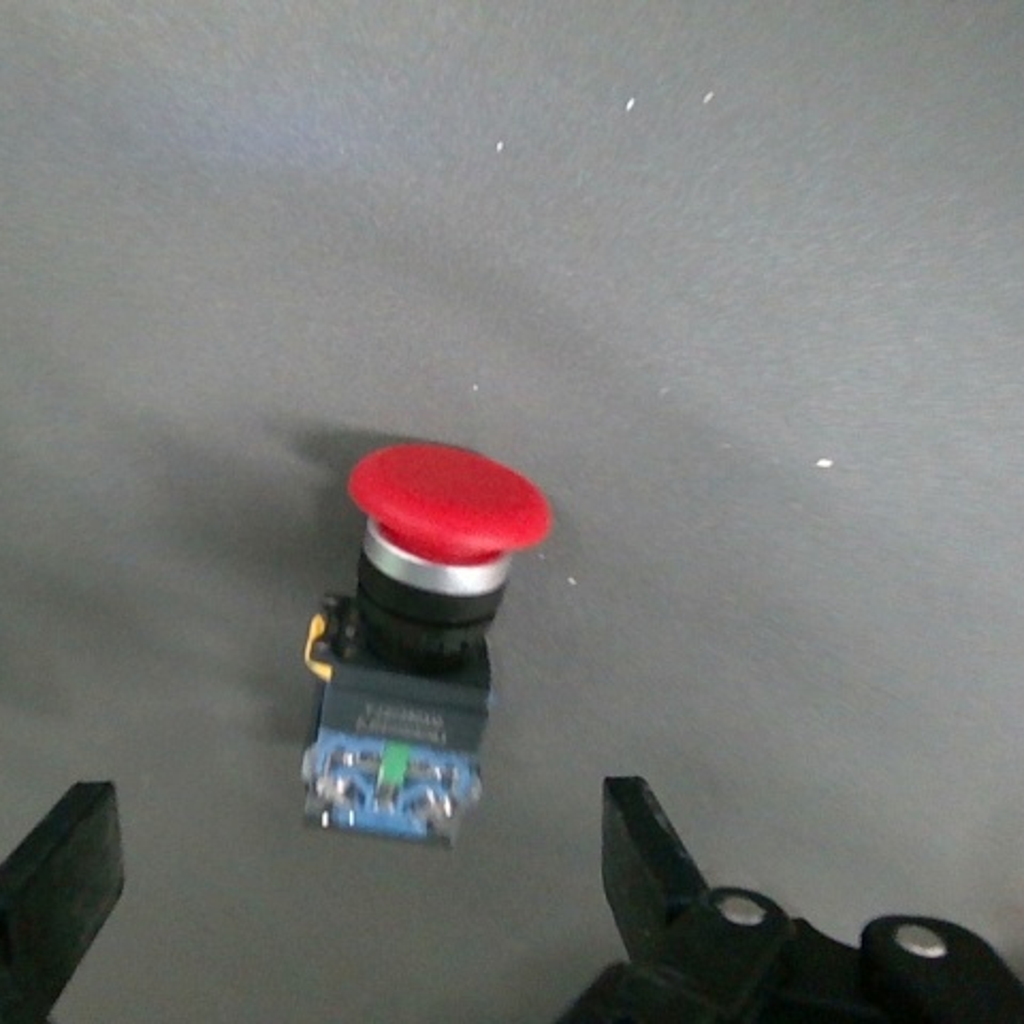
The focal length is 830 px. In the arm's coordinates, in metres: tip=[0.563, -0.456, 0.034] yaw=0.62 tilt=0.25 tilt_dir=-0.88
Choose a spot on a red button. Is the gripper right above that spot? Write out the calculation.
Red button: pixel (444, 502)
Where the gripper would land: (366, 794)
Error right in the picture ~ 0.017 m
Error up in the picture ~ 0.064 m
Picture right, in the arm's axes = (cos(yaw), sin(yaw)) = (cos(0.62), sin(0.62)) = (0.814, 0.581)
Picture up, in the arm's axes = (-sin(yaw), cos(yaw)) = (-0.581, 0.814)
Move = error right * picture right + error up * picture up = 0.017 * (0.814, 0.581) + 0.064 * (-0.581, 0.814) = (-0.023, 0.062) m
New position = tip + move = (0.563, -0.456) + (-0.023, 0.062) = (0.540, -0.394) m
Length of the move = sqrt((-0.023)**2 + 0.062**2) = 0.066 m
Lined up (within 0.02 m)? 0.066 >= 0.02, so no
